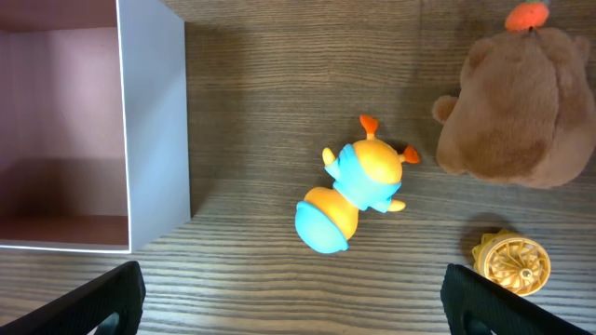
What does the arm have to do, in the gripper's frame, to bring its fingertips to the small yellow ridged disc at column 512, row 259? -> Right: 17.5 cm, then down: 9.7 cm, then forward: 11.8 cm
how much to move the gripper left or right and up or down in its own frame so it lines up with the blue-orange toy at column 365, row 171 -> Right: 5.2 cm, then down: 2.7 cm
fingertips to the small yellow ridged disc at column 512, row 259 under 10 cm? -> Nope
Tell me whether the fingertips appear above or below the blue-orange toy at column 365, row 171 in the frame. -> Below
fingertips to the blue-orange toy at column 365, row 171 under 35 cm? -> Yep
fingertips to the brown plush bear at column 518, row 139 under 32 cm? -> Yep
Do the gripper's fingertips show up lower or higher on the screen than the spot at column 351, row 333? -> Higher
